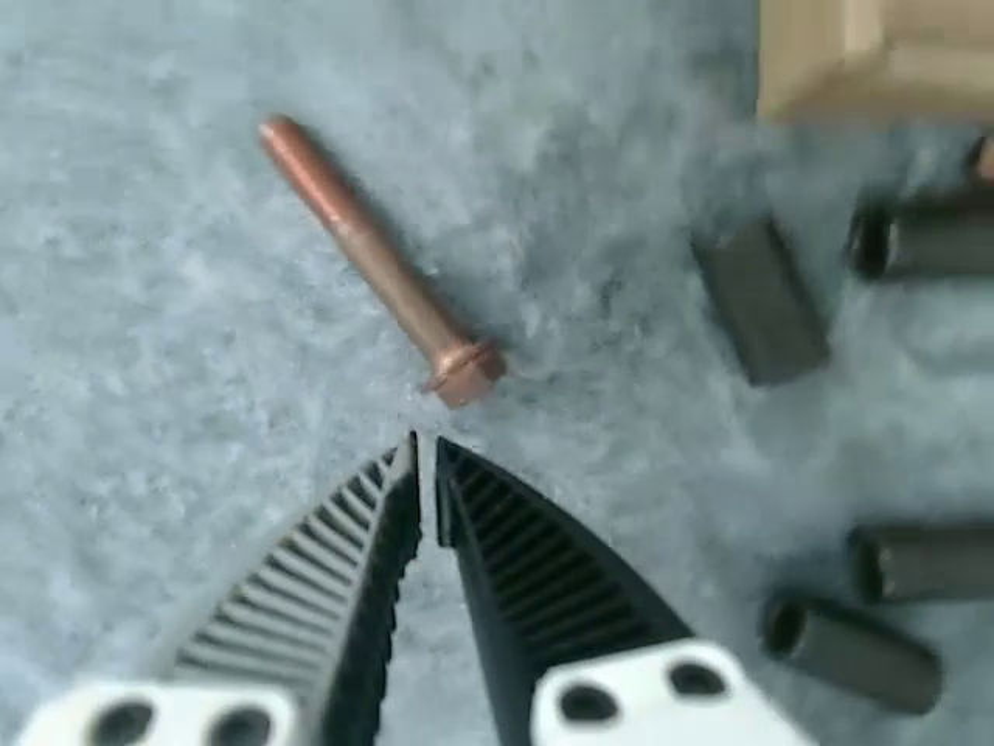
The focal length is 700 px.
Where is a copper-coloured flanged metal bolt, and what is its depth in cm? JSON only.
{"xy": [378, 260], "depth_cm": 15.0}
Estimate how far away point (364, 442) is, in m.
0.160
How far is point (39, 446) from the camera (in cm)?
16.5
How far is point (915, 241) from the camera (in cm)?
14.3
